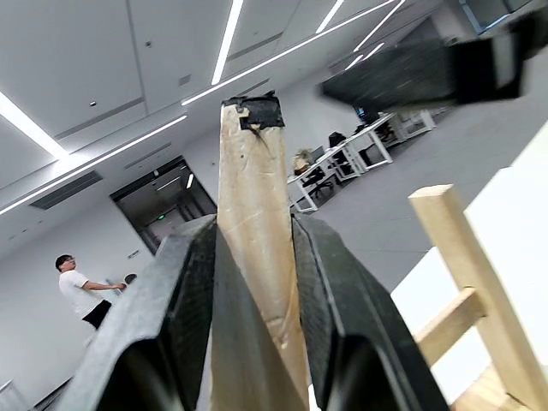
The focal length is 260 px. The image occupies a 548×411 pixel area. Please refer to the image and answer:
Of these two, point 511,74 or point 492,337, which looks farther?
point 492,337

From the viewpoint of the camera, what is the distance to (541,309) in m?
0.269

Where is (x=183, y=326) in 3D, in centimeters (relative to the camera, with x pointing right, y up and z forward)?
(-2.0, -2.7, 6.2)

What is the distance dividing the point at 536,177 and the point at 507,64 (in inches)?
20.31

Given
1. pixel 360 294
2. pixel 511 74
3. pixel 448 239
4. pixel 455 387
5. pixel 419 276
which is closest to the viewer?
pixel 360 294

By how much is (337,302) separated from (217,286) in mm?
43

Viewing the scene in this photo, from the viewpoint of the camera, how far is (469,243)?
169 millimetres

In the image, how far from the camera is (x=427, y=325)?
17.9 cm

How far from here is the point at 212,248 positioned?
0.291ft

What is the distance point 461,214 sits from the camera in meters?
0.160

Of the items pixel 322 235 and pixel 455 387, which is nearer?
pixel 322 235

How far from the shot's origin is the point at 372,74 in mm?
134

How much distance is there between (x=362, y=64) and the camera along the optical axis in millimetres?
138

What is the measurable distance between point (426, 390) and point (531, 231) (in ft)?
1.540

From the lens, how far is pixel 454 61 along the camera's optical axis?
0.119 meters

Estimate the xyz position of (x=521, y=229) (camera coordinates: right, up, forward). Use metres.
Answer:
(0.371, -0.023, 0.381)

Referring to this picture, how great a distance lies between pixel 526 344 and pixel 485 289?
0.050m

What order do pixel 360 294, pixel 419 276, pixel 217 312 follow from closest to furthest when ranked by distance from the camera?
pixel 360 294
pixel 217 312
pixel 419 276

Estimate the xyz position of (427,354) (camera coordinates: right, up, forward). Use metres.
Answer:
(0.106, -0.094, 0.174)

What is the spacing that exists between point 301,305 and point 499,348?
7.65 inches

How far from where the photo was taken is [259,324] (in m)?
0.080

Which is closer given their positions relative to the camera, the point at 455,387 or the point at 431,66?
the point at 431,66
